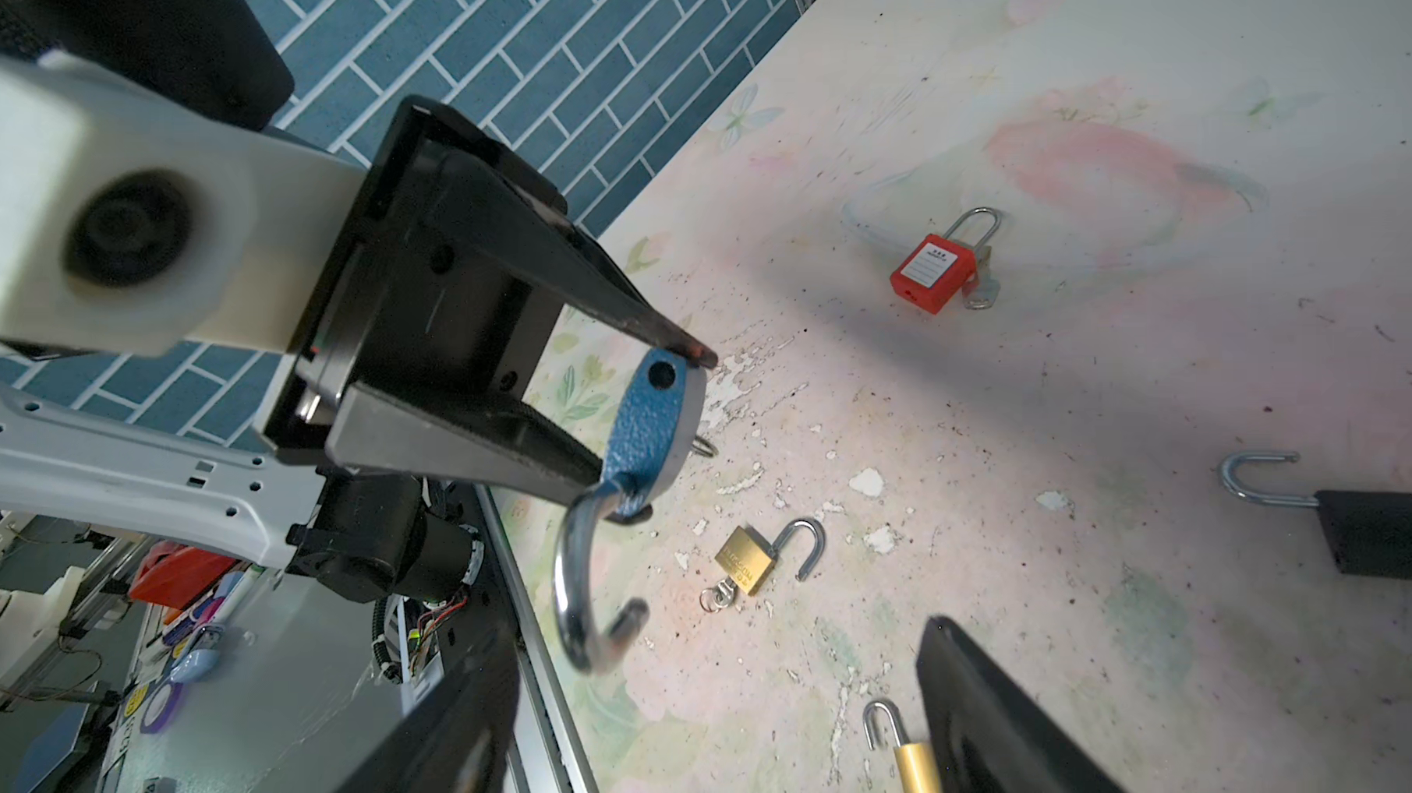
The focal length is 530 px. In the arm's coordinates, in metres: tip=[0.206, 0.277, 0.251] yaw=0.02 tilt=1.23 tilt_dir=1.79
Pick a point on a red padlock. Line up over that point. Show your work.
Red padlock: at (939, 265)
Spot straight below the gripper: (947, 762)
Error right in the image ≈ 0.077 m
Error up in the image ≈ 0.264 m
Image right, in the arm's axes = (cos(yaw), sin(yaw)) = (cos(0.02), sin(0.02)) = (1.000, 0.020)
Image up, in the arm's axes = (-sin(yaw), cos(yaw)) = (-0.020, 1.000)
Move = error right × image right + error up × image up = 0.077 × (1.000, 0.020) + 0.264 × (-0.020, 1.000) = (0.072, 0.266) m
New position = tip + move = (0.206, 0.277) + (0.072, 0.266) = (0.278, 0.543) m
Length of the move = √(0.072² + 0.266²) = 0.276 m
Lined up already (within 0.02 m)? 0.276 ≥ 0.02, so no
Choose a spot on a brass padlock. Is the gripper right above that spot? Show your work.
Brass padlock: at (913, 755)
Spot straight below the gripper: (947, 762)
Error right in the image ≈ -0.014 m
Error up in the image ≈ 0.002 m
Image right, in the arm's axes = (cos(yaw), sin(yaw)) = (cos(0.02), sin(0.02)) = (1.000, 0.020)
Image up, in the arm's axes = (-sin(yaw), cos(yaw)) = (-0.020, 1.000)
Move = error right × image right + error up × image up = -0.014 × (1.000, 0.020) + 0.002 × (-0.020, 1.000) = (-0.014, 0.002) m
New position = tip + move = (0.206, 0.277) + (-0.014, 0.002) = (0.192, 0.279) m
Length of the move = √((-0.014)² + 0.002²) = 0.014 m
Lined up (within 0.02 m)? 0.014 < 0.02, so yes
